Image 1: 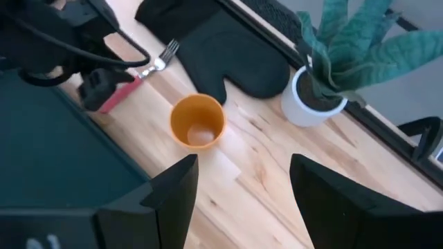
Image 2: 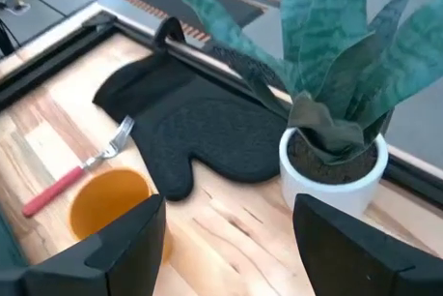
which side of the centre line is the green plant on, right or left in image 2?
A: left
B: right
B

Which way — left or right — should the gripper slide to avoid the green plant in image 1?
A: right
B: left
B

